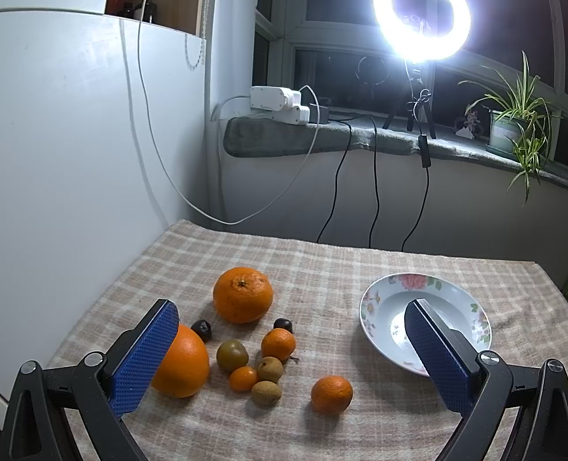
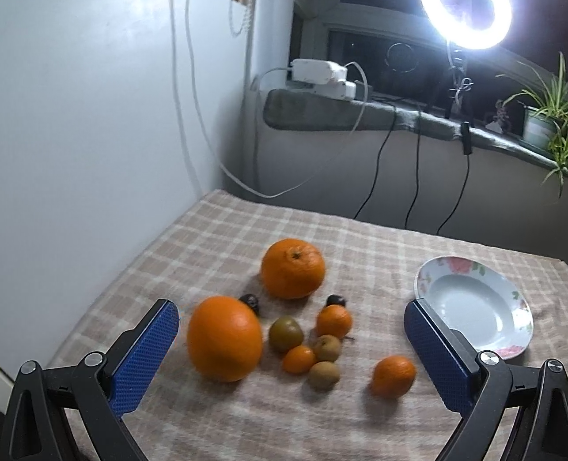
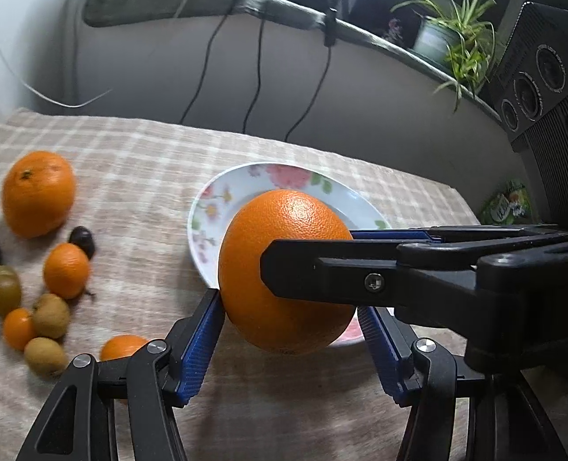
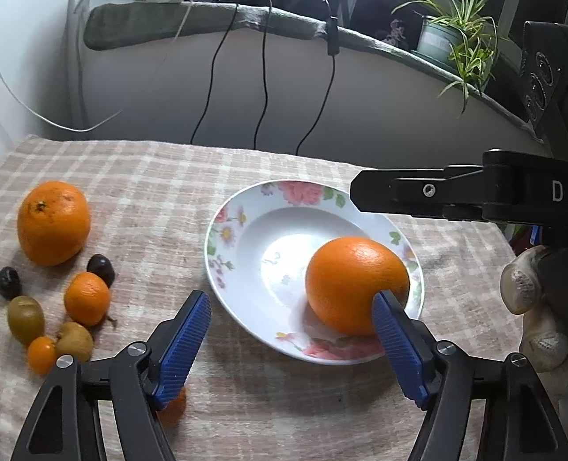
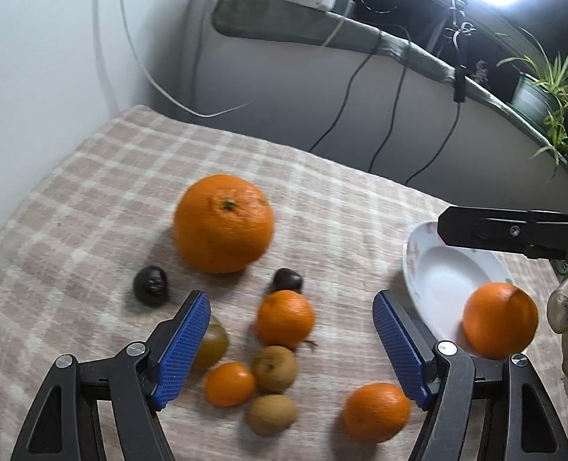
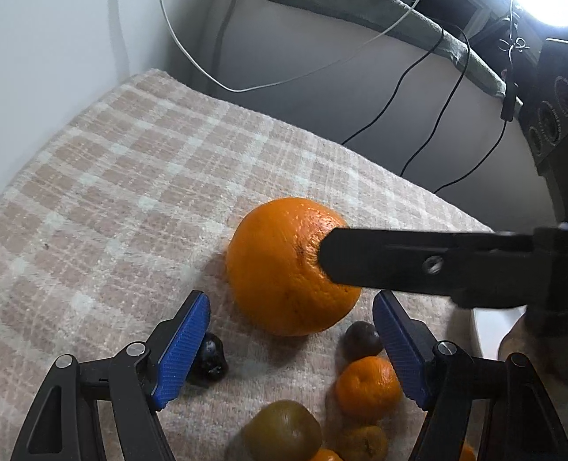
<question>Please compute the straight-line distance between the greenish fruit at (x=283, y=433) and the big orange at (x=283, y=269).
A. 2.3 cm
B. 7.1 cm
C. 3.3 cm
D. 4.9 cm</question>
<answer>B.</answer>
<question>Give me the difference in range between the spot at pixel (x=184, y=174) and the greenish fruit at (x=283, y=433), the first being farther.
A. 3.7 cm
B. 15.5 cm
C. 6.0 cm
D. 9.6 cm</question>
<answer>D.</answer>
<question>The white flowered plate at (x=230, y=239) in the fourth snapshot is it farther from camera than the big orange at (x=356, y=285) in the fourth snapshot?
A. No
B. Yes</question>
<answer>B.</answer>
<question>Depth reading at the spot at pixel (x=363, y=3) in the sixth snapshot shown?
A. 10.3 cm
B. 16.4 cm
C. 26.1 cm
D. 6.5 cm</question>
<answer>C.</answer>
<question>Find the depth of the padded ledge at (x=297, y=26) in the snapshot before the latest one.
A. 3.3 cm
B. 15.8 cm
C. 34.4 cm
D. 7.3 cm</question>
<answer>C.</answer>
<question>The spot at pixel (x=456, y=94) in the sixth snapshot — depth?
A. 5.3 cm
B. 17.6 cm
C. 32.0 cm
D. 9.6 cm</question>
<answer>C.</answer>
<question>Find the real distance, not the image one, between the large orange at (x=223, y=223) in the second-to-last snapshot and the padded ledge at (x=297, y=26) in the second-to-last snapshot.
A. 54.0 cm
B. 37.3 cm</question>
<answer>B.</answer>
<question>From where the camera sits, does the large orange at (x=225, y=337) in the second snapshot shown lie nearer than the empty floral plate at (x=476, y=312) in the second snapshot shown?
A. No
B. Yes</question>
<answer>B.</answer>
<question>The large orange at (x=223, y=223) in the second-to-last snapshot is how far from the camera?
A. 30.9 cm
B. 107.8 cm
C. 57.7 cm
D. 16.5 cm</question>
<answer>D.</answer>
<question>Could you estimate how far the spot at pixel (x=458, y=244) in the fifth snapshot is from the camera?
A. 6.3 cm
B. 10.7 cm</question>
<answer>B.</answer>
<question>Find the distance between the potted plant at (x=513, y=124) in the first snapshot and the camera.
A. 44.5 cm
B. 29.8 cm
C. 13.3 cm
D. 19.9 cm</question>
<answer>A.</answer>
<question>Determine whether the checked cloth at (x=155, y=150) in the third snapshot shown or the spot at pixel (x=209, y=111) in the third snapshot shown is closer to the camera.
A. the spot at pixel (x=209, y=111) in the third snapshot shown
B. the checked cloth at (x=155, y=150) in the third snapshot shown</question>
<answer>B.</answer>
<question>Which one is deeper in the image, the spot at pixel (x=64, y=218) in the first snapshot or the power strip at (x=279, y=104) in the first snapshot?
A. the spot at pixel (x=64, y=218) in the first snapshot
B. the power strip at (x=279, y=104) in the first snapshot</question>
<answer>B.</answer>
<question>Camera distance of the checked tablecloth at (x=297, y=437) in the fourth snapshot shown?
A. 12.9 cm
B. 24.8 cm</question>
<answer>A.</answer>
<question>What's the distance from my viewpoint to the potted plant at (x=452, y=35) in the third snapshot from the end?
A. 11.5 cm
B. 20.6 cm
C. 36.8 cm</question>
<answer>C.</answer>
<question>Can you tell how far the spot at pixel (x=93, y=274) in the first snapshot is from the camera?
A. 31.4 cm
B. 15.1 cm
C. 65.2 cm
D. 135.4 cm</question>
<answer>A.</answer>
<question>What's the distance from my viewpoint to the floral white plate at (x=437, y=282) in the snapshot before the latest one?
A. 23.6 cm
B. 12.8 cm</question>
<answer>A.</answer>
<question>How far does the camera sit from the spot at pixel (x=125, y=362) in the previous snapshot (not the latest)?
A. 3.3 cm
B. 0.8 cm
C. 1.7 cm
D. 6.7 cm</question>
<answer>D.</answer>
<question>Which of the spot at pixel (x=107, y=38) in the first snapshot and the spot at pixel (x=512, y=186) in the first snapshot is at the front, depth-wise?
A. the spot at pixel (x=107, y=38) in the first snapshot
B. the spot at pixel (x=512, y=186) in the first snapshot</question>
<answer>A.</answer>
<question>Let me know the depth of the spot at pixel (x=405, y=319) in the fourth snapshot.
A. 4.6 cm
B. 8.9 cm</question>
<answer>B.</answer>
